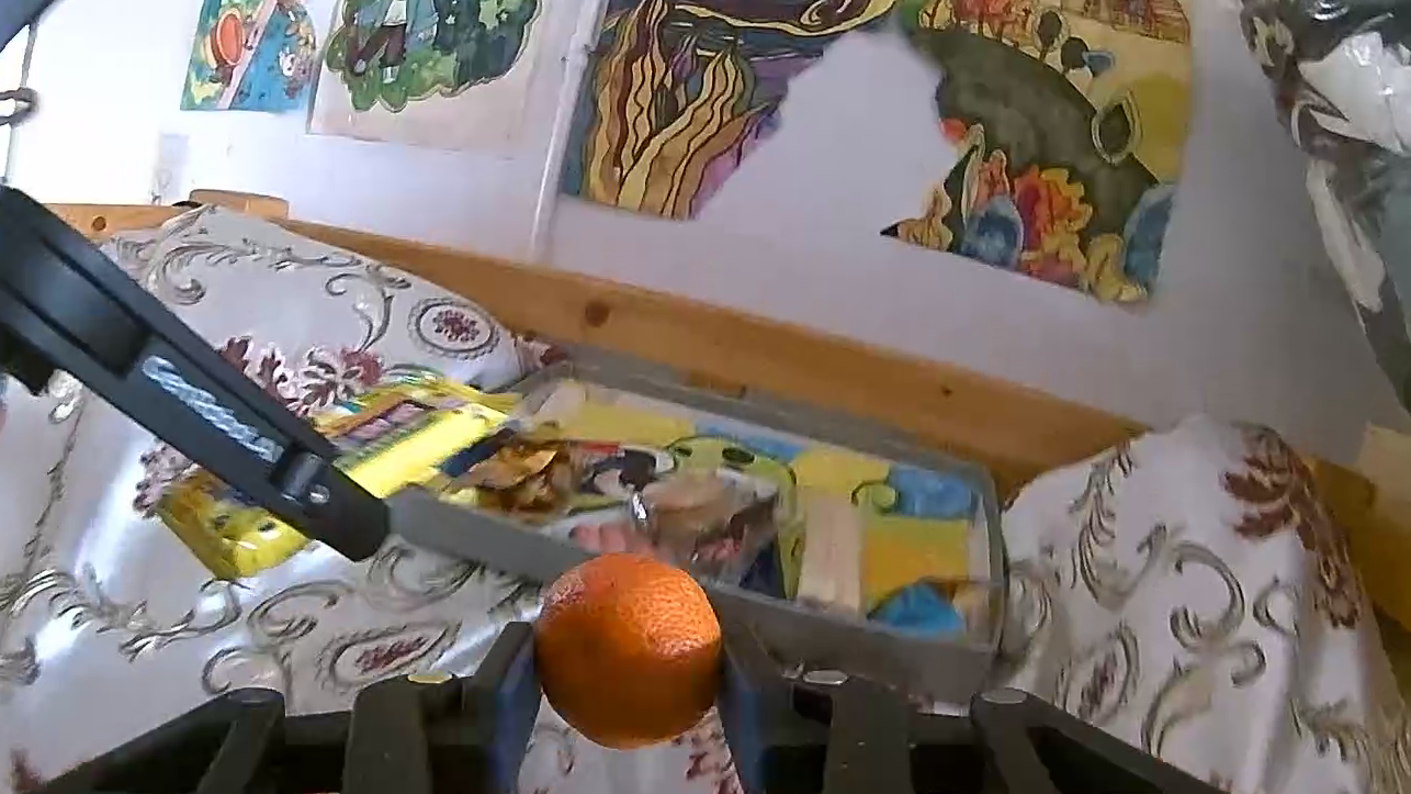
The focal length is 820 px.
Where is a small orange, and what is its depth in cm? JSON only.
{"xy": [628, 639], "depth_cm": 12.9}
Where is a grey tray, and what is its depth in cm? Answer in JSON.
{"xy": [945, 669], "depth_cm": 37.3}
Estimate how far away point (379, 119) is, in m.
0.77
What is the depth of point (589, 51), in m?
0.69
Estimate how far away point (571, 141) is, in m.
0.71
